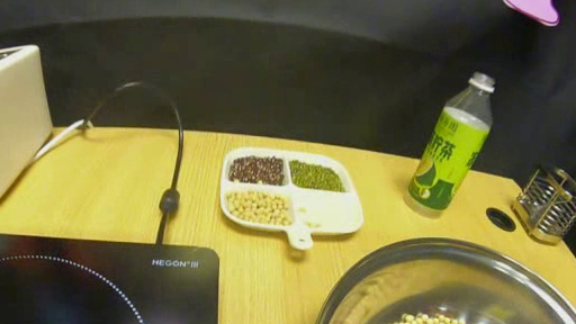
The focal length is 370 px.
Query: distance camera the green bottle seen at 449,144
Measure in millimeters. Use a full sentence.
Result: In this image, the depth of the green bottle seen at 449,144 is roughly 379mm.
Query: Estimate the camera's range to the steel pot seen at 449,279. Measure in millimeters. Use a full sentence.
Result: In camera coordinates, the steel pot seen at 449,279 has a depth of 262mm.
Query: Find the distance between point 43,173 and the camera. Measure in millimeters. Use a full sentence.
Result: Looking through the camera, point 43,173 is about 367mm away.
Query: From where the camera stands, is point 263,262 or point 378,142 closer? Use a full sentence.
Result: Comparing how far point 263,262 and point 378,142 are from the camera, the nearer is point 263,262.
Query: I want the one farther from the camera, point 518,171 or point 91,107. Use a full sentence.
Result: Comparing how far point 518,171 and point 91,107 are from the camera, the farther is point 518,171.
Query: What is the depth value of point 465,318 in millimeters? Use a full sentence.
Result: The camera's distance to point 465,318 comes out to 255mm.
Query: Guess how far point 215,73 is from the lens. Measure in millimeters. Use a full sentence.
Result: Point 215,73 lies at roughly 583mm from the camera.
